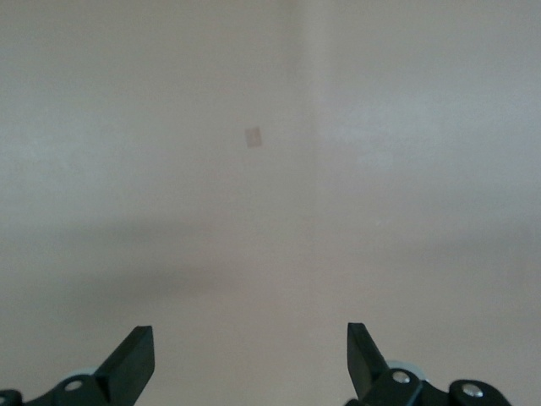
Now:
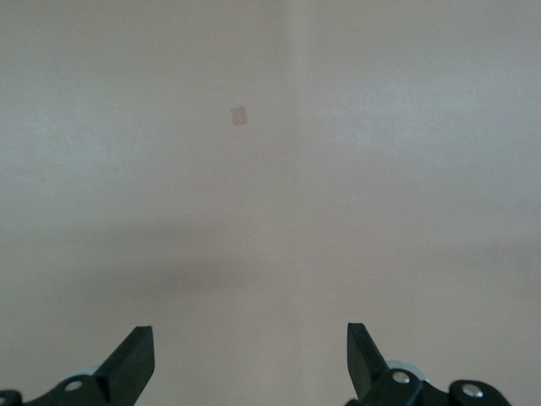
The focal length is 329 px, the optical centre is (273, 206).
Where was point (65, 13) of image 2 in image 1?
[60, 26]
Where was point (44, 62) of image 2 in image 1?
[35, 78]
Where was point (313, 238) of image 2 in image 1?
[333, 266]
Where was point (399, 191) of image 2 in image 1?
[422, 215]
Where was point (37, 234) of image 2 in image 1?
[27, 270]
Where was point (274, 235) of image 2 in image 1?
[291, 264]
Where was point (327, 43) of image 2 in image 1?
[347, 60]
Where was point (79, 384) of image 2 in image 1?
on the gripper
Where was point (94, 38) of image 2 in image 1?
[92, 53]
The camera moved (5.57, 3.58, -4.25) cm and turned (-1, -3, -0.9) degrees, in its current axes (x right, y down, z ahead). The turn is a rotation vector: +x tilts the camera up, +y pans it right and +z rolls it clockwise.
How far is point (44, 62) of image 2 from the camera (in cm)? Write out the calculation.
Match in image 1: (35, 78)
Lens distortion: small
Without the rotation = (35, 78) rotated by (1, 3, 0.9) degrees = (61, 72)
Shift in x = 61 − 44 = 17 px
Pixels from centre = 61 − 273 = -212 px
Depth = (focal length × move right − pixels from centre × move ahead) / shift = (329 × 5.57 − (-212) × (-4.25)) / 17 = (1832.53 − 901) / 17 = 931.53 / 17 = 54.8 cm
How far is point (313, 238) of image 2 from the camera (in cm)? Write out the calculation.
Match in image 1: (333, 266)
Lens distortion: small
Without the rotation = (333, 266) rotated by (1, 3, 0.9) degrees = (350, 262)
Shift in x = 350 − 313 = 37 px
Pixels from centre = 350 − 273 = 77 px
Depth = (focal length × move right − pixels from centre × move ahead) / shift = (329 × 5.57 − 77 × (-4.25)) / 37 = (1832.53 − (-327.25)) / 37 = 2159.78 / 37 = 58.4 cm
